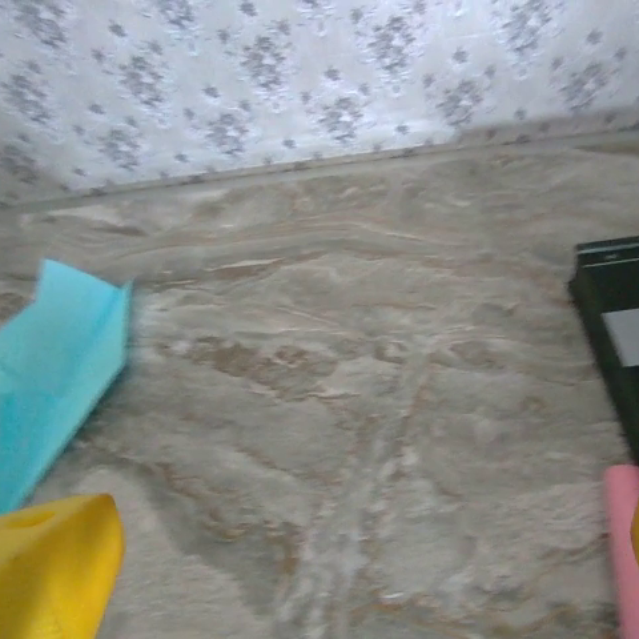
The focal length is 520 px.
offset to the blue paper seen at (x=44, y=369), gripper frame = Left 25 cm, down 13 cm, forward 27 cm
